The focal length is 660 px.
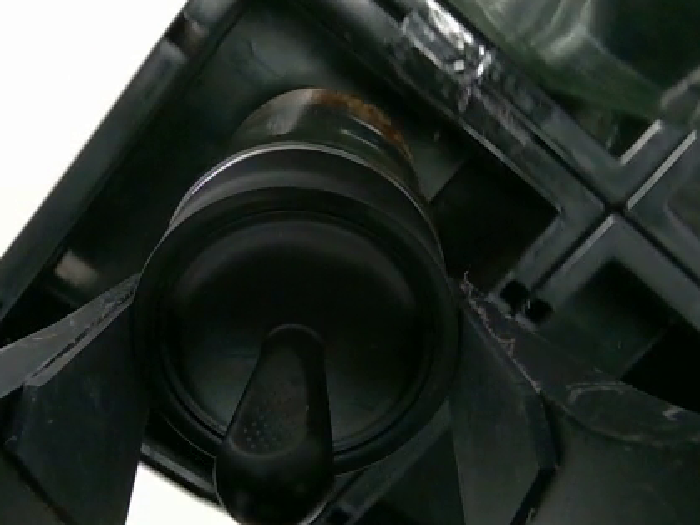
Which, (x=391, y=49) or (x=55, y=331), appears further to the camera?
(x=391, y=49)

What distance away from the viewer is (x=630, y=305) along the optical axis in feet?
0.901

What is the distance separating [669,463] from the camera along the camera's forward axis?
51mm

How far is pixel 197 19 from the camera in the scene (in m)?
0.152

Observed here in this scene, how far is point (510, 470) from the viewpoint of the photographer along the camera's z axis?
0.095m

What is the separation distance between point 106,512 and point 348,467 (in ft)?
0.149

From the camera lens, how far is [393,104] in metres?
0.232

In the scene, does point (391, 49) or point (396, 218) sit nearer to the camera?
point (396, 218)

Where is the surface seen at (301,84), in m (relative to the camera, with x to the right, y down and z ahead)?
(-0.016, -0.061, 0.220)

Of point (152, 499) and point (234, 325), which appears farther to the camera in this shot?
point (152, 499)

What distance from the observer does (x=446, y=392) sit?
0.414 ft

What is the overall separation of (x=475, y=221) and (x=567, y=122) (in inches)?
2.66

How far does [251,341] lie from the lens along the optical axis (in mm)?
119

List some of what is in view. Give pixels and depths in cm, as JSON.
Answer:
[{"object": "dark black-capped bottle", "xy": [296, 330], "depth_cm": 11.7}]

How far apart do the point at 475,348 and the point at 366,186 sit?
0.113 feet

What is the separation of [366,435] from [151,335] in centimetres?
4.5

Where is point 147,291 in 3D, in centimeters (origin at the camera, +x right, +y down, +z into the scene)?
(-3.6, 0.5, 11.7)

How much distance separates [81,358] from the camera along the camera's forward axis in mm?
99
